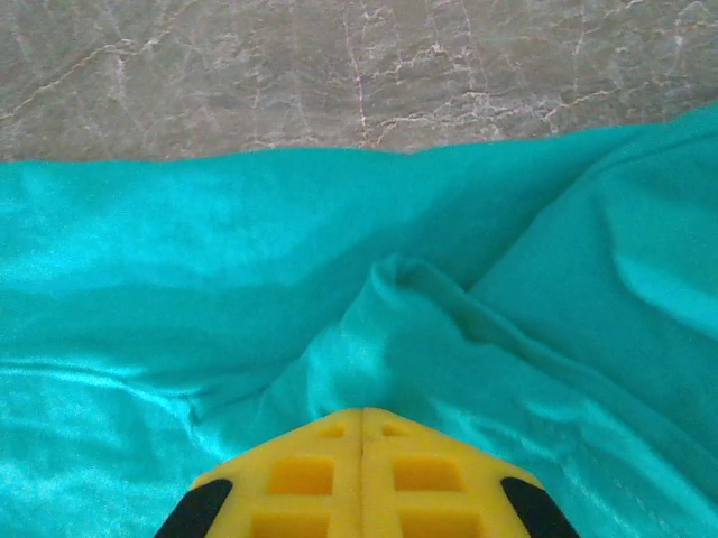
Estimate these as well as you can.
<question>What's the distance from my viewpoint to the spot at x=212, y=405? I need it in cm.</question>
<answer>13.0</answer>
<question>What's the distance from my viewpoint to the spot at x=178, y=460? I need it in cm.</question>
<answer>14.0</answer>
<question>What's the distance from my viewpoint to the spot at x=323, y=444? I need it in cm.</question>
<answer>7.4</answer>
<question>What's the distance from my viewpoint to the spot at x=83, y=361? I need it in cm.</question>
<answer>13.6</answer>
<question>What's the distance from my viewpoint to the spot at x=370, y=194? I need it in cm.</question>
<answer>11.3</answer>
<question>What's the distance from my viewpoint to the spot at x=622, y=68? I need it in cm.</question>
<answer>10.6</answer>
